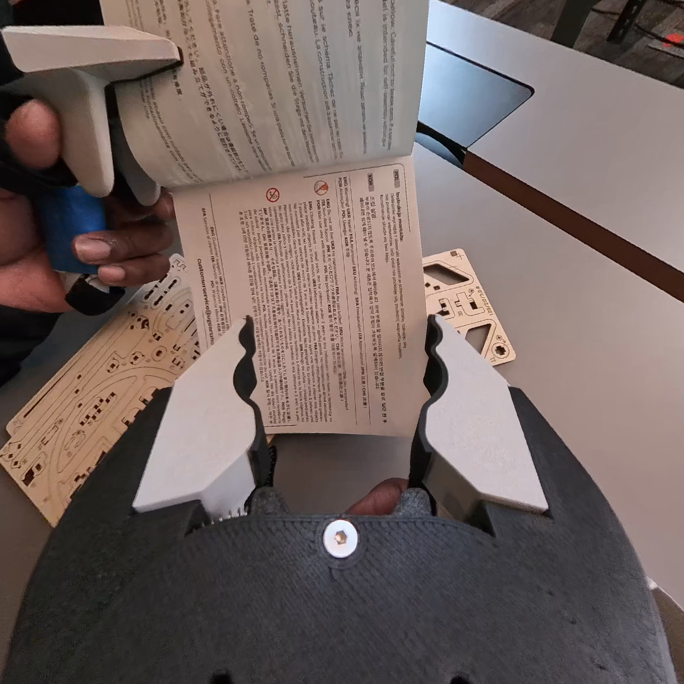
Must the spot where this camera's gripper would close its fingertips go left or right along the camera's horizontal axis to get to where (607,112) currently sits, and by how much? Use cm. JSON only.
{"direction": "right", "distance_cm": 22.7}

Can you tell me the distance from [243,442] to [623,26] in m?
2.276

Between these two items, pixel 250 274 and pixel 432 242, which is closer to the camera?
pixel 250 274

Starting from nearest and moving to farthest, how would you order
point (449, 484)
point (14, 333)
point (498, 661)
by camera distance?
point (498, 661)
point (449, 484)
point (14, 333)

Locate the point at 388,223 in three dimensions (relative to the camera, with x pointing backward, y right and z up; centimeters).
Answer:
(-14.7, 2.4, 6.1)

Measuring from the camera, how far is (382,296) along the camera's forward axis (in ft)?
0.501

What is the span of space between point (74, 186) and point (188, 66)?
0.102 m

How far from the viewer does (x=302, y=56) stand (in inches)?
4.51

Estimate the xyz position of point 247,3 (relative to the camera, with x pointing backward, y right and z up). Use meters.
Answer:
(-0.107, -0.035, 0.126)

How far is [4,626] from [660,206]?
1.674 ft

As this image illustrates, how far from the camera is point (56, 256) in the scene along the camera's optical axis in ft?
0.568

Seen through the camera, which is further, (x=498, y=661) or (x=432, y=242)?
(x=432, y=242)

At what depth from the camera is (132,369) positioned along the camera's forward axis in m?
0.215

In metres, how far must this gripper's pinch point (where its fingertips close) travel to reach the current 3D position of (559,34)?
1.631

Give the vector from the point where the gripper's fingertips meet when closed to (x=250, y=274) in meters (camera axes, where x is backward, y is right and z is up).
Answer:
(-0.011, -0.051, 0.024)

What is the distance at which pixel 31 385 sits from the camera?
0.229 meters

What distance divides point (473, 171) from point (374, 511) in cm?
28.4

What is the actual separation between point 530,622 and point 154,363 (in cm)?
24.2

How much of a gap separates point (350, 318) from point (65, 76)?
0.158 meters

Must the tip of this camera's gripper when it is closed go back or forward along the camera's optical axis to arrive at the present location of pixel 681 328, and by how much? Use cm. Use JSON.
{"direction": "forward", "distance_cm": 2.5}

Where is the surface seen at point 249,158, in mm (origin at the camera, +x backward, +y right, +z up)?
(-146, -47, 93)

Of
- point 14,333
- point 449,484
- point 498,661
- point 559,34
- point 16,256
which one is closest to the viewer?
point 498,661

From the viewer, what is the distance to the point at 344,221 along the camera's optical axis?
0.150 meters

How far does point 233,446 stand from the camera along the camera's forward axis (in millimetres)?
70

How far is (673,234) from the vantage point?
0.199m

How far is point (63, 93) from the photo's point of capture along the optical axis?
0.123 metres

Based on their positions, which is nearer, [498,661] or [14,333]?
[498,661]
